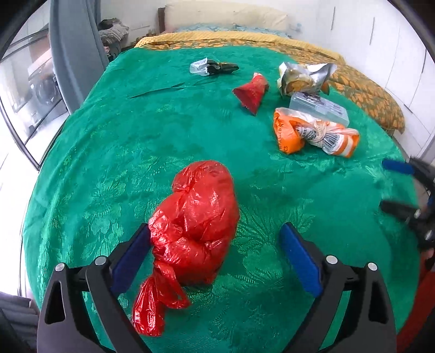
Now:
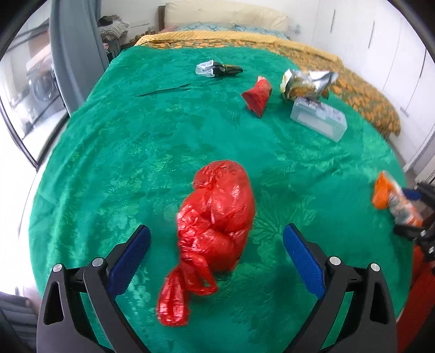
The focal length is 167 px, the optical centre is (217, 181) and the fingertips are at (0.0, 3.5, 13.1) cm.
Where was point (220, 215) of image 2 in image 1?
[193, 222]
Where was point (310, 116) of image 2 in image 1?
[309, 112]
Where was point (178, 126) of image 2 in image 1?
[166, 127]
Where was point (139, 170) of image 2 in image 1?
[124, 173]
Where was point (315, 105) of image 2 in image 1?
[314, 100]
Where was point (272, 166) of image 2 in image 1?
[264, 166]
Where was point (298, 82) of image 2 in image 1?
[294, 75]
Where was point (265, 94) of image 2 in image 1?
[259, 90]
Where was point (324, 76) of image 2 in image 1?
[322, 68]
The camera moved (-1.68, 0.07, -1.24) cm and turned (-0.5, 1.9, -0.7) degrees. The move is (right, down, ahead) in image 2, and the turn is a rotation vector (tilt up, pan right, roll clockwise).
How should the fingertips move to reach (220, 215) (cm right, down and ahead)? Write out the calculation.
Same point in image 1: (193, 222)
Lens distortion: small
Without the rotation = (193, 222) rotated by (0.5, -1.9, 0.7) degrees = (187, 220)
Parallax in x = 187 − 220 = -33 px
Pixels from centre = 187 − 217 = -30 px
Depth = (focal length × move right − pixels from centre × move ahead) ÷ parallax = (167 × (-1.68) − (-30) × (-1.24)) ÷ (-33) = (-280.56 − 37.2) ÷ (-33) = -317.76 ÷ (-33) = 9.6 cm
Right of the camera = (x − centre x) × depth ÷ focal length = (220 − 217) × 9.6 ÷ 167 = 0.2 cm
Down from the camera = (y − centre y) × depth ÷ focal length = (215 − 181) × 9.6 ÷ 167 = 2.0 cm
Offset = (right, down, depth) − fingertips = (0.2, 2.0, 9.6) − (0.0, 3.5, 13.1) = (0.2, -1.5, -3.5) cm
Is that point where the fingertips would close? no
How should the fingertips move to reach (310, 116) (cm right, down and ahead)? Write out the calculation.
Same point in image 1: (309, 112)
Lens distortion: too large to triangulate
Estimated depth ≈ 20.3 cm
Right of the camera ≈ 13.7 cm
Down from the camera ≈ -9.5 cm
Offset = (right, down, depth) − fingertips = (13.7, -9.5, 20.3) − (0.0, 3.5, 13.1) = (13.7, -13.0, 7.2) cm
Is that point where the fingertips would close? no
